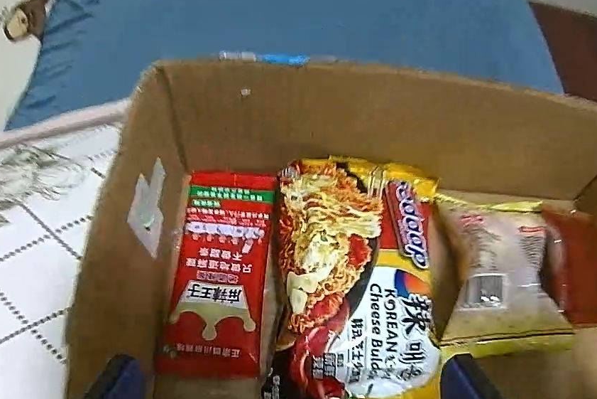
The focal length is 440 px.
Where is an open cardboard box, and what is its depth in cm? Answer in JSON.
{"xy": [430, 98], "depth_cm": 23.3}
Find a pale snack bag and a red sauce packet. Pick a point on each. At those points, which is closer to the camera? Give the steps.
Pale snack bag: at (501, 283), depth ~ 23.1 cm
Red sauce packet: at (217, 283), depth ~ 26.2 cm
Comparison: 23.1 < 26.2
Closer: pale snack bag
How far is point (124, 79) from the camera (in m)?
0.791
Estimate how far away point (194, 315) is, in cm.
25.2
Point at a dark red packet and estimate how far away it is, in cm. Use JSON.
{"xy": [583, 269], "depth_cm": 26.5}
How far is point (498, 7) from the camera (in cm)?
85.2
